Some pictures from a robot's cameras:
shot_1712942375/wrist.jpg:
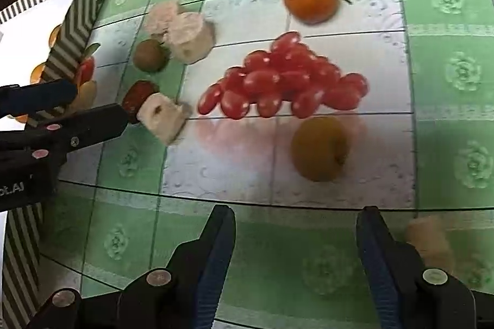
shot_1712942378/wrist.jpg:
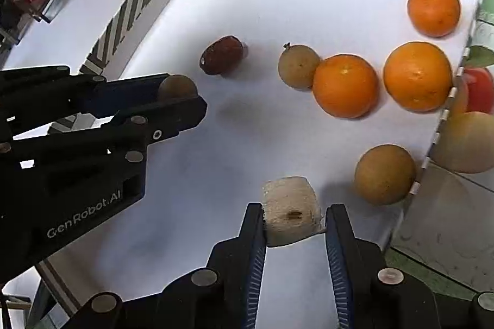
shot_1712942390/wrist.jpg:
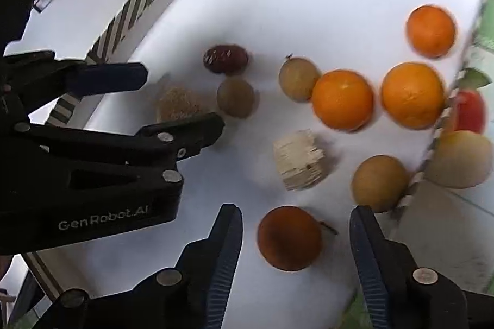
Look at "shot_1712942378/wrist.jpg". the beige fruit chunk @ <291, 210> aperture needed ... 19 mm
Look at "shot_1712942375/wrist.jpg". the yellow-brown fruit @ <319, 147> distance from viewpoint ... 139 mm
